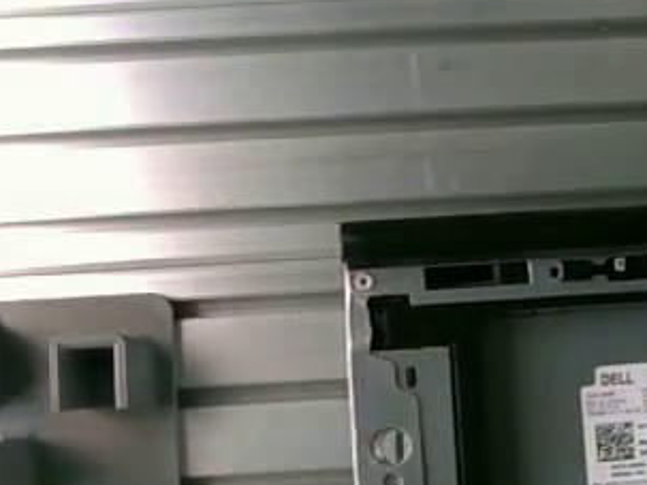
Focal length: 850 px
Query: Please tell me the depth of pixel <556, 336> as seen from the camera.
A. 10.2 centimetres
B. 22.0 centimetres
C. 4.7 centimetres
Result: B
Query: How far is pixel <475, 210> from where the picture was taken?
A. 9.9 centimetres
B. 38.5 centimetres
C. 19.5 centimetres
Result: B
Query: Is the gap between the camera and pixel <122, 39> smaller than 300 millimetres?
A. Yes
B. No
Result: B
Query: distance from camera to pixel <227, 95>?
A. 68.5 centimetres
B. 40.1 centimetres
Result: B
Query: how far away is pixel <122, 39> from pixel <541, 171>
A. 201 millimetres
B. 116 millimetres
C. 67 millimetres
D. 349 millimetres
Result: A
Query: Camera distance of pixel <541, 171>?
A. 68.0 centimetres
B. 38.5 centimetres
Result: B
